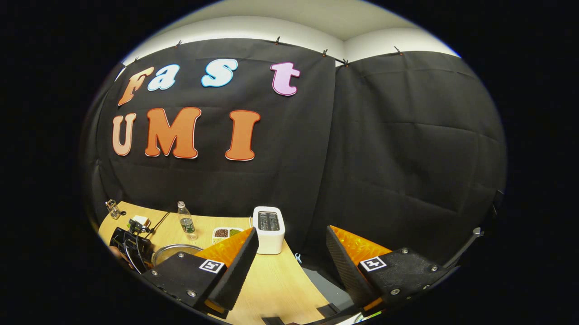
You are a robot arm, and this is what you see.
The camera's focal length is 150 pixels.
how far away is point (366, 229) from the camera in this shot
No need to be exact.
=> 584 millimeters
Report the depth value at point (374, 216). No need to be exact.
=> 562 millimeters
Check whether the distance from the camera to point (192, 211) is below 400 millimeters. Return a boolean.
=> False
